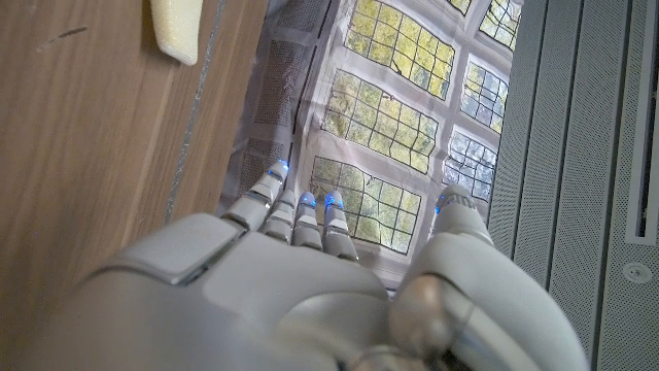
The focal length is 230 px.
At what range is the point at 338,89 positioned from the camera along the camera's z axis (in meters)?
0.591

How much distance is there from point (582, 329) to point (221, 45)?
5.260ft

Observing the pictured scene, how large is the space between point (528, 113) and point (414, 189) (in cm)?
134.6

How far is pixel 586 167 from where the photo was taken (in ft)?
3.667

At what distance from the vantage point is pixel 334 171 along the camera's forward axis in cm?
57.4

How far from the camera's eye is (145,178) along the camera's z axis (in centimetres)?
25.7

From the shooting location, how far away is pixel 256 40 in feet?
1.954

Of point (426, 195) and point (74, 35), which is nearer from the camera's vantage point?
point (74, 35)

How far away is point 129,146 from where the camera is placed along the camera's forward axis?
0.220m

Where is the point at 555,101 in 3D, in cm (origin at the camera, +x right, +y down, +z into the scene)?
(128.3, -49.2, 132.3)

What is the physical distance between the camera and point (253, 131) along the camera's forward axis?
588 mm

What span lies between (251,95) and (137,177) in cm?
42.2

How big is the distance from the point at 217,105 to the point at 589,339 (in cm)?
157.7

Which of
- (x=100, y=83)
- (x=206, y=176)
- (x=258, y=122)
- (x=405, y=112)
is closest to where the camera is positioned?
(x=100, y=83)

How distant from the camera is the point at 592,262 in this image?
101.5 cm

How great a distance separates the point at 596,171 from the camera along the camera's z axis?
1075 millimetres

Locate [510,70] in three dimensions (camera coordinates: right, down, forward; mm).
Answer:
(611, -393, 791)

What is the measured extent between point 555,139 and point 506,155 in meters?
0.263

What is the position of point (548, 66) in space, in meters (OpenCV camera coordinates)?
(1.311, -0.717, 1.397)

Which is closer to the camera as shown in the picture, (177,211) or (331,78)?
(177,211)

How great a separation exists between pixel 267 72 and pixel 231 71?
16.1cm

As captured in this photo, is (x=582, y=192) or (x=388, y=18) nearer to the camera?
(x=388, y=18)

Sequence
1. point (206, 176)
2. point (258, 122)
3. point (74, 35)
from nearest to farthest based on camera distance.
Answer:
1. point (74, 35)
2. point (206, 176)
3. point (258, 122)
